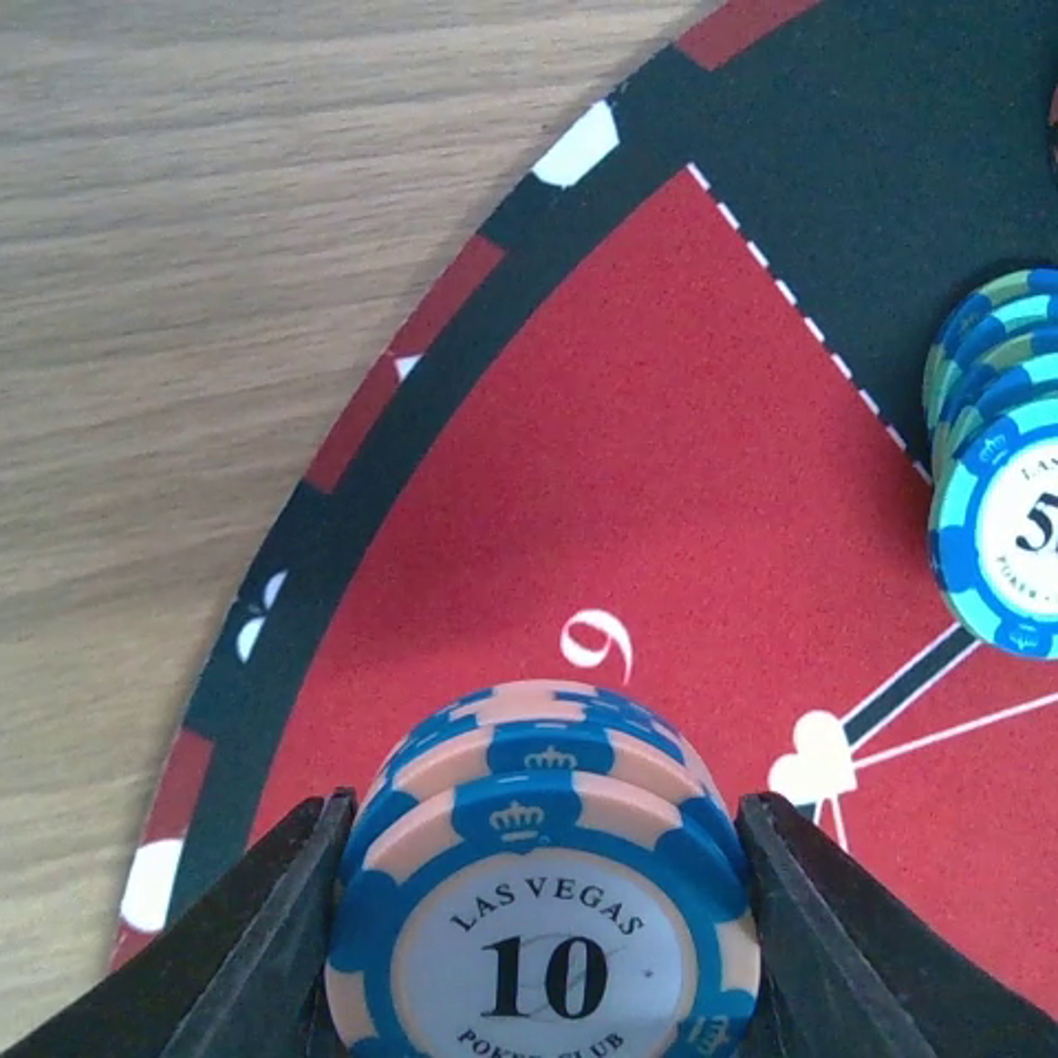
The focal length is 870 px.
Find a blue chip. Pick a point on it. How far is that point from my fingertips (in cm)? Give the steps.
Where the fingertips would meet: pixel (545, 848), depth ≈ 9.5 cm
Blue chip: pixel (545, 913), depth ≈ 7.6 cm
Forward = object depth − fingertip depth = 7.6 − 9.5 = -1.9 cm
Right of the fingertips ≈ 0.0 cm
Down from the fingertips ≈ -0.1 cm
Total distance = √(forward² + right² + down²) = √((-1.9)² + 0.0² + (-0.1)²) = 1.9 cm
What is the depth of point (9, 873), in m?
0.13
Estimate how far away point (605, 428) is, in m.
0.14
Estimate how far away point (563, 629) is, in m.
0.14
